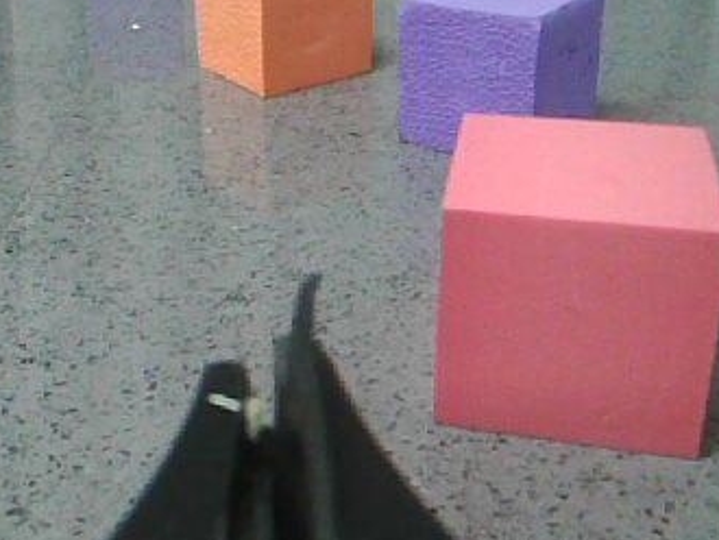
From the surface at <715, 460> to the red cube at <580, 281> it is 6 centimeters.
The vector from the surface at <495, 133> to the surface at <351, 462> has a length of 20 centimeters.
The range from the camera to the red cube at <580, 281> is 25 centimeters.
